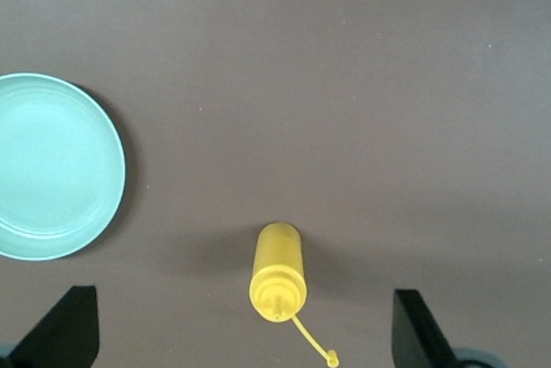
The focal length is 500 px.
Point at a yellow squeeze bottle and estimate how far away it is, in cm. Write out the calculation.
Position in the image: (277, 282)
Edges: (256, 310), (306, 294)
Size in the image = sqrt((306 - 256)**2 + (310 - 294)**2) = 52 px
Physical size ~ 4.3 cm
Depth = focal length * physical size / size in the image = 500 * 4.3 / 52 = 41.3 cm
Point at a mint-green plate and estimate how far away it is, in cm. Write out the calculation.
Position in the image: (29, 154)
Edges: (30, 74), (30, 259)
Size in the image = 259 - 74 = 185 px
Physical size ~ 19.7 cm
Depth = focal length * physical size / size in the image = 500 * 19.7 / 185 = 53.2 cm
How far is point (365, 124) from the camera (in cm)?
54.2
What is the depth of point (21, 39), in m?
0.535
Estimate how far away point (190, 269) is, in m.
0.557
